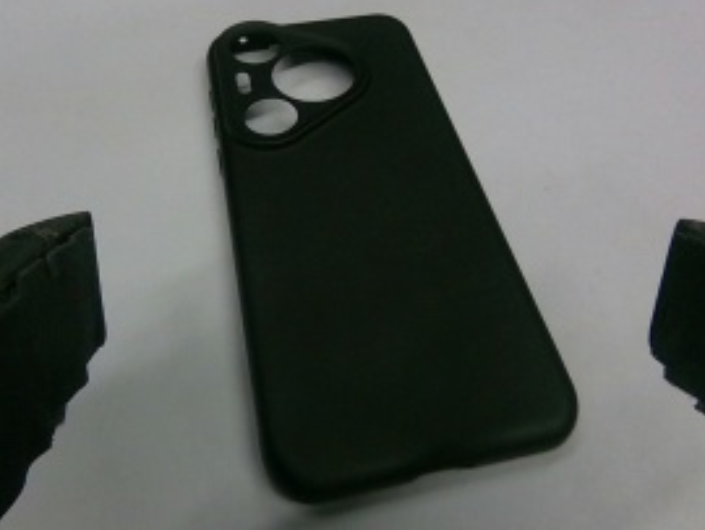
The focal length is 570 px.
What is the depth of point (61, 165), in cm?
18.9
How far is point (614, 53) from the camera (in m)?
0.226
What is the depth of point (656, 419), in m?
0.144
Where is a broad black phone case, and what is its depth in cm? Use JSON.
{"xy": [411, 379], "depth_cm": 13.9}
